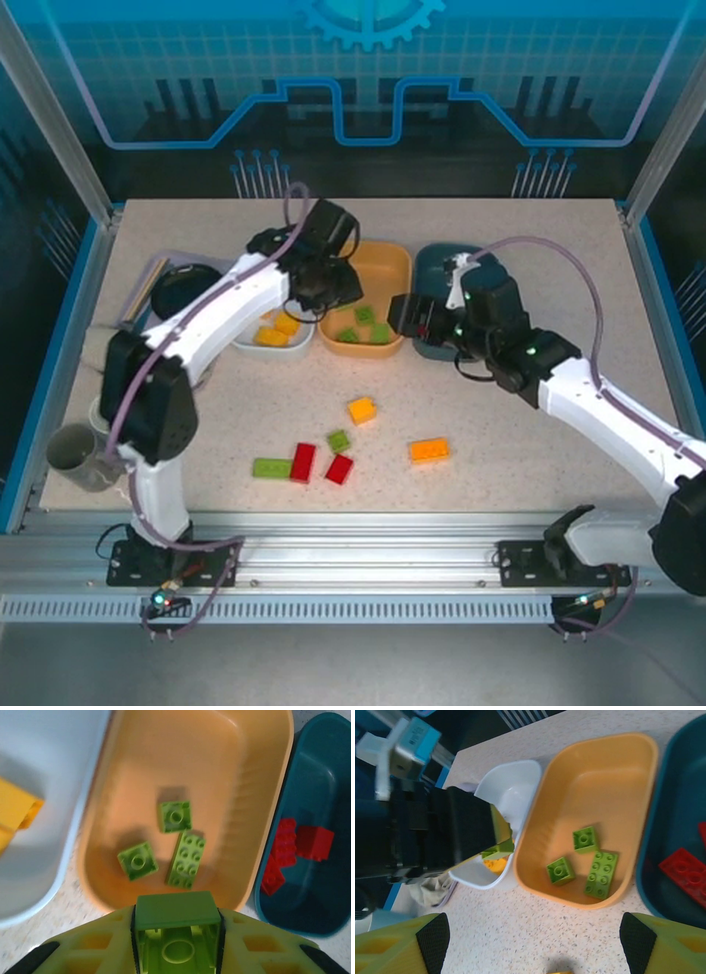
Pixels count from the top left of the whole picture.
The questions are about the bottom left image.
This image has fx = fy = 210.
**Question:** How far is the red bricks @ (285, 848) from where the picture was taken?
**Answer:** about 27.6 centimeters

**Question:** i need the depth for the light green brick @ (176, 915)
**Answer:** about 8.2 centimeters

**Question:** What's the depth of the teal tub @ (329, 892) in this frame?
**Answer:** about 29.3 centimeters

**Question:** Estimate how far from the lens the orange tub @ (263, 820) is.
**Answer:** about 21.4 centimeters

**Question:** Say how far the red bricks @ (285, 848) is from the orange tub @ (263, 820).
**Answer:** about 8.8 centimeters

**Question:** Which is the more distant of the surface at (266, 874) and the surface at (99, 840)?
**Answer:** the surface at (266, 874)

